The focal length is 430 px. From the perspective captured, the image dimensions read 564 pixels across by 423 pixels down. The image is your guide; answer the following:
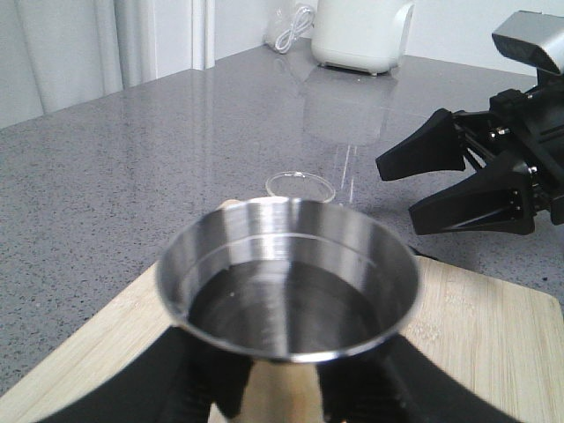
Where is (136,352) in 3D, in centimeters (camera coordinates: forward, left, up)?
(24.5, 8.2, -8.8)

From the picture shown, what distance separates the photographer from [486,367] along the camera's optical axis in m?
0.262

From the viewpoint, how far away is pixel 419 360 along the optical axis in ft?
0.248

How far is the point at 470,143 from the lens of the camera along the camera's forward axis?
35.1 cm

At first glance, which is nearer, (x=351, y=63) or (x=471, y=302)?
(x=471, y=302)

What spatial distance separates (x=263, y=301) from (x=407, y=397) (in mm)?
53

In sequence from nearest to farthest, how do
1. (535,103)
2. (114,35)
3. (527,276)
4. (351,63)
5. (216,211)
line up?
(216,211)
(535,103)
(527,276)
(114,35)
(351,63)

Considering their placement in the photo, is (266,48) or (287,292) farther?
(266,48)

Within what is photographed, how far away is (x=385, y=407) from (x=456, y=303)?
263 mm

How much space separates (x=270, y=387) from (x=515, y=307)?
29.9 cm

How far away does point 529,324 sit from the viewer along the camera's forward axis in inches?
11.72

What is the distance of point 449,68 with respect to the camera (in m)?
1.161

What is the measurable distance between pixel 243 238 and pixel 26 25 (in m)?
0.584

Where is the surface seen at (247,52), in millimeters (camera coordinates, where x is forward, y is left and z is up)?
(1079, 88, 350)

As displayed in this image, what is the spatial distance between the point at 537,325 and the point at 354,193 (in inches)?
8.84

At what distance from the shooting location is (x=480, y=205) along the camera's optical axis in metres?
0.291

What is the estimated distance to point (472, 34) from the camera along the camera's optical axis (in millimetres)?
1194

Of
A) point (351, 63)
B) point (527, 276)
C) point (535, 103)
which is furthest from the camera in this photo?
point (351, 63)

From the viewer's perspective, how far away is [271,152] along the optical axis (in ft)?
1.830

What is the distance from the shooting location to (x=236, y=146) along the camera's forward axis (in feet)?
1.846

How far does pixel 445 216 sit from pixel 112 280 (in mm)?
240

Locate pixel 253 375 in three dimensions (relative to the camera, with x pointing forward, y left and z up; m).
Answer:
(0.069, 0.005, -0.029)
